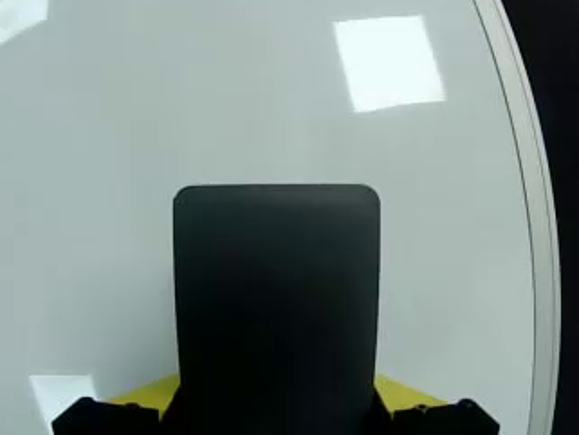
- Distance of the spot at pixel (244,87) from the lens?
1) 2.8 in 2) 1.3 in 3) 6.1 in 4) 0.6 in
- 3
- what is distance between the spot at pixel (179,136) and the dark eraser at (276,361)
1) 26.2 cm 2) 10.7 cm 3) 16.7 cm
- 2
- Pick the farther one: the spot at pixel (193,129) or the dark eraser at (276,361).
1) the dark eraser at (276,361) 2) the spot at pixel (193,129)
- 2
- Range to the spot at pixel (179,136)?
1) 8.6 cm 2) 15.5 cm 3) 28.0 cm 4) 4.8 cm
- 2
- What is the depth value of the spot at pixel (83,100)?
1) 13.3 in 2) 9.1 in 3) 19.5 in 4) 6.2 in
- 4
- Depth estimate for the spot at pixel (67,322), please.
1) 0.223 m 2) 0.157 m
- 2
